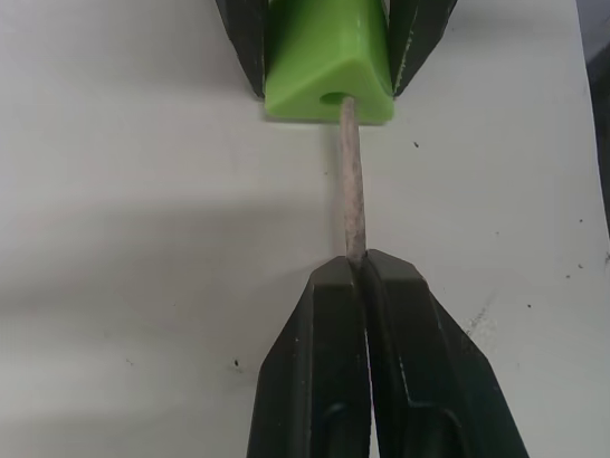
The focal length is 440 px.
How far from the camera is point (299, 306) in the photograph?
76mm

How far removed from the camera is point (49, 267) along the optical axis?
3.87 inches

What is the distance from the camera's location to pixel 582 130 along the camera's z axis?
11.8cm

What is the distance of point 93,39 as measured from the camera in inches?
4.10

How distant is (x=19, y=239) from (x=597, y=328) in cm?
14.3

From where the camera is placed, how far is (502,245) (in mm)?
112

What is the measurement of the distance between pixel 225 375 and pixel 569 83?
0.120 m

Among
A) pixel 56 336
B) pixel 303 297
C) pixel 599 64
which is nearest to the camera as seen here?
pixel 303 297

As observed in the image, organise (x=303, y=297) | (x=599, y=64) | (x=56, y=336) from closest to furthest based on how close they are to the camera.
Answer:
(x=303, y=297) → (x=56, y=336) → (x=599, y=64)

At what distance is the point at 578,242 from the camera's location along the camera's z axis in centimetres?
11.3

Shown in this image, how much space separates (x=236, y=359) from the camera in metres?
0.101

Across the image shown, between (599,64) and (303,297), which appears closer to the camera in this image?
(303,297)

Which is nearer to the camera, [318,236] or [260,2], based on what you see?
[260,2]

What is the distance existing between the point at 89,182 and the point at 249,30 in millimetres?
49

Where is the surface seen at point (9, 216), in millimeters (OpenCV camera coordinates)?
(-65, -3, 98)

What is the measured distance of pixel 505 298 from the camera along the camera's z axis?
4.36 inches

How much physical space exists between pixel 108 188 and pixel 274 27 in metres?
0.052

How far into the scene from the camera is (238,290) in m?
0.103

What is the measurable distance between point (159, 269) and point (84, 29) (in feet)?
0.196

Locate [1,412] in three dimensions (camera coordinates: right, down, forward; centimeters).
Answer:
(-6.5, 4.0, 9.5)

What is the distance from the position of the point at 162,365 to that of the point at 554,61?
12.9 cm

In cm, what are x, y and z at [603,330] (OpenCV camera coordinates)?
(7.9, 2.7, 11.2)
